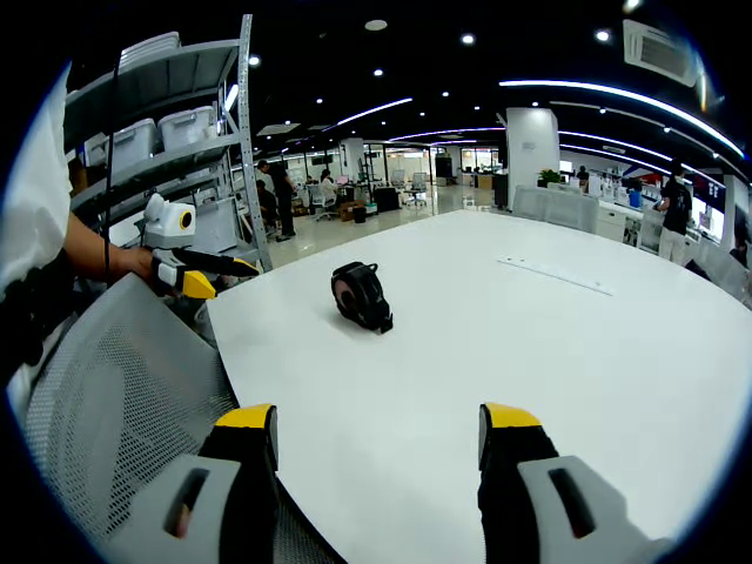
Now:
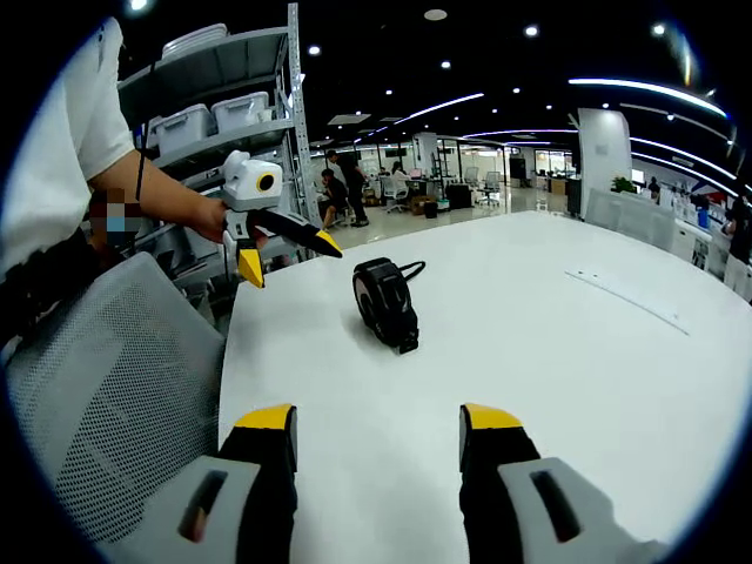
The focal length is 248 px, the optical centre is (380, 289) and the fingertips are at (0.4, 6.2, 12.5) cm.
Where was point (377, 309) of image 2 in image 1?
[359, 302]
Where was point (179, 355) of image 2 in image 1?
[177, 364]
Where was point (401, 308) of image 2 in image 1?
[376, 299]
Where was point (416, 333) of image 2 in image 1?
[390, 317]
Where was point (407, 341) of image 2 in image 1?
[385, 324]
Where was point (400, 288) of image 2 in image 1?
[375, 283]
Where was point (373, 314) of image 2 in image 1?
[354, 307]
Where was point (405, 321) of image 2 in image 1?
[380, 309]
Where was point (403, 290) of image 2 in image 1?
[378, 285]
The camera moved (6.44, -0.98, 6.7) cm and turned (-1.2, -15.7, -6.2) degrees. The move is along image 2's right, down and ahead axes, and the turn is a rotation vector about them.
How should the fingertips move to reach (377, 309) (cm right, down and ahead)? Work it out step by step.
Same point in image 1: (359, 302)
Lens distortion: small
Corrected for the turn = (359, 302) rotated by (1.2, 15.7, 6.2) degrees = (426, 298)
Parallax in x = 426 - 377 = 49 px
Pixels from centre = 426 - 380 = 46 px
Depth = (focal length · move right - pixels from centre · move ahead) / parallax = (248 · 6.44 - 46 · 6.7) / 49 = (1597.12 - 308.2) / 49 = 1288.92 / 49 = 26.3 cm
Right of the camera = (x - centre x) · depth / focal length = (377 - 380) · 26.3 / 248 = -0.3 cm
Down from the camera = (y - centre y) · depth / focal length = (309 - 289) · 26.3 / 248 = 2.1 cm
Offset = (right, down, depth) - fingertips = (-0.3, 2.1, 26.3) - (0.4, 6.2, 12.5) = (-0.7, -4.1, 13.8) cm
Between the fingers? no
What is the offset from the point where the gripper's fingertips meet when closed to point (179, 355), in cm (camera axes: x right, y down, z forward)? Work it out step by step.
Same point in image 1: (177, 364)
Lens distortion: too large to triangulate
Depth by eye ≈ 21.2 cm
Right of the camera ≈ -23.6 cm
Down from the camera ≈ 7.7 cm
Offset = (right, down, depth) - fingertips = (-23.6, 7.7, 21.2) - (0.4, 6.2, 12.5) = (-24.0, 1.5, 8.7) cm
Between the fingers? no
